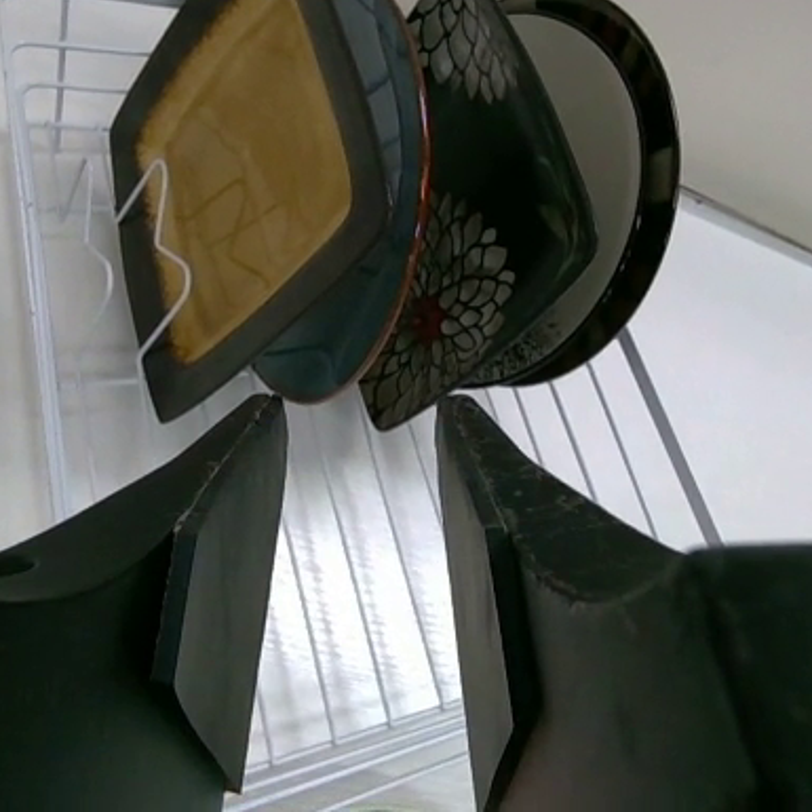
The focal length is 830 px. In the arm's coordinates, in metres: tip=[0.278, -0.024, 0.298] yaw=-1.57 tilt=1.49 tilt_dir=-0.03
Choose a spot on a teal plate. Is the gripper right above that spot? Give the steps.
Teal plate: at (401, 235)
Where the gripper would land: (131, 686)
Error right in the picture ≈ 0.054 m
Error up in the picture ≈ 0.138 m
Picture right, in the arm's axes = (cos(yaw), sin(yaw)) = (cos(-1.57), sin(-1.57)) = (0.001, -1.000)
Picture up, in the arm's axes = (-sin(yaw), cos(yaw)) = (1.000, 0.001)
Move = error right × picture right + error up × picture up = 0.054 × (0.001, -1.000) + 0.138 × (1.000, 0.001) = (0.138, -0.054) m
Target = tip + move = (0.278, -0.024) + (0.138, -0.054) = (0.416, -0.078) m
Length of the move = √(0.138² + (-0.054)²) = 0.148 m
Lined up (within 0.02 m)? 0.148 ≥ 0.02, so no
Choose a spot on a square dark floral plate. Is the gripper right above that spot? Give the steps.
Square dark floral plate: at (479, 201)
Where the gripper would land: (131, 686)
Error right in the picture ≈ 0.114 m
Error up in the picture ≈ 0.210 m
Picture right, in the arm's axes = (cos(yaw), sin(yaw)) = (cos(-1.57), sin(-1.57)) = (0.001, -1.000)
Picture up, in the arm's axes = (-sin(yaw), cos(yaw)) = (1.000, 0.001)
Move = error right × picture right + error up × picture up = 0.114 × (0.001, -1.000) + 0.210 × (1.000, 0.001) = (0.210, -0.114) m
Target = tip + move = (0.278, -0.024) + (0.210, -0.114) = (0.488, -0.138) m
Length of the move = √(0.210² + (-0.114)²) = 0.239 m
Lined up (within 0.02 m)? 0.239 ≥ 0.02, so no
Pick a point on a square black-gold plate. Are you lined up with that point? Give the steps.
Square black-gold plate: at (247, 148)
Where the gripper would land: (131, 686)
Error right in the picture ≈ -0.002 m
Error up in the picture ≈ 0.211 m
Picture right, in the arm's axes = (cos(yaw), sin(yaw)) = (cos(-1.57), sin(-1.57)) = (0.001, -1.000)
Picture up, in the arm's axes = (-sin(yaw), cos(yaw)) = (1.000, 0.001)
Move = error right × picture right + error up × picture up = -0.002 × (0.001, -1.000) + 0.211 × (1.000, 0.001) = (0.211, 0.002) m
Target = tip + move = (0.278, -0.024) + (0.211, 0.002) = (0.489, -0.022) m
Length of the move = √(0.211² + 0.002²) = 0.211 m
Lined up (within 0.02 m)? 0.211 ≥ 0.02, so no
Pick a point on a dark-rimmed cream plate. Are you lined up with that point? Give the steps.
Dark-rimmed cream plate: at (606, 140)
Where the gripper would land: (131, 686)
Error right in the picture ≈ 0.156 m
Error up in the picture ≈ 0.221 m
Picture right, in the arm's axes = (cos(yaw), sin(yaw)) = (cos(-1.57), sin(-1.57)) = (0.001, -1.000)
Picture up, in the arm's axes = (-sin(yaw), cos(yaw)) = (1.000, 0.001)
Move = error right × picture right + error up × picture up = 0.156 × (0.001, -1.000) + 0.221 × (1.000, 0.001) = (0.221, -0.156) m
Target = tip + move = (0.278, -0.024) + (0.221, -0.156) = (0.499, -0.180) m
Length of the move = √(0.221² + (-0.156)²) = 0.271 m
Lined up (within 0.02 m)? 0.271 ≥ 0.02, so no
